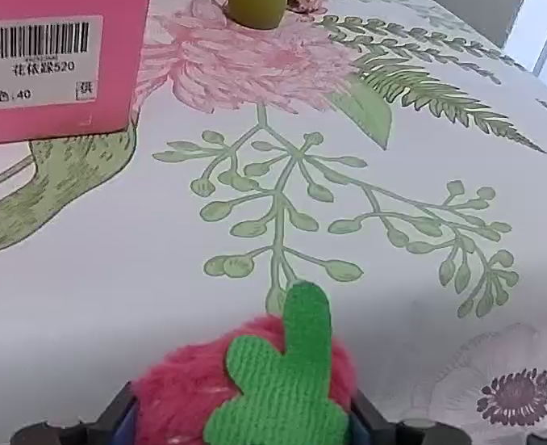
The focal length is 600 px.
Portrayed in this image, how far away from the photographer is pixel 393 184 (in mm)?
281

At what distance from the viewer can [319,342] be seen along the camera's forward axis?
5.15 inches

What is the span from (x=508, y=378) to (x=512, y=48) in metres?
0.68

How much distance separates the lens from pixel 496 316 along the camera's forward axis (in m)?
0.26

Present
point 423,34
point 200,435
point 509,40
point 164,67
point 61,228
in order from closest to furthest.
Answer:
point 200,435 → point 61,228 → point 164,67 → point 423,34 → point 509,40

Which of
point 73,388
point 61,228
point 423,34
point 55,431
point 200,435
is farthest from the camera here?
point 423,34

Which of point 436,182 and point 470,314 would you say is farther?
point 436,182

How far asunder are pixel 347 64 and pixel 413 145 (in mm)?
90

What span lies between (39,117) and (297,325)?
0.514ft

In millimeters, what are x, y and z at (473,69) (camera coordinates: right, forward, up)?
(153, 434, 118)

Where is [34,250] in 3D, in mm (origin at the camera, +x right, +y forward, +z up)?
(-81, 193, -9)

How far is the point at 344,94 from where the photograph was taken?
342 mm

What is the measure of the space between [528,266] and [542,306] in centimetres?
3.0

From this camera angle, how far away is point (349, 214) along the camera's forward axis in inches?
9.98

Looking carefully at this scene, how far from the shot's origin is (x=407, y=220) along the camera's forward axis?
0.26 m

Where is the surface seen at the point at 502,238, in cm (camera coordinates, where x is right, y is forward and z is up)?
(10.8, 26.9, -0.7)

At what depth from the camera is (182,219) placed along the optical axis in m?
0.23

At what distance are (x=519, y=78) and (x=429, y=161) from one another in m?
0.21

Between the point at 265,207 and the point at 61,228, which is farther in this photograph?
the point at 265,207

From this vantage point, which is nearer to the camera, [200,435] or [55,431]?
[55,431]

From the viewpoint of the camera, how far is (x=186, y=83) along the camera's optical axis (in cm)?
30.6

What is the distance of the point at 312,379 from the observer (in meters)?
0.12

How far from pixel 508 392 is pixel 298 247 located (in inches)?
6.17
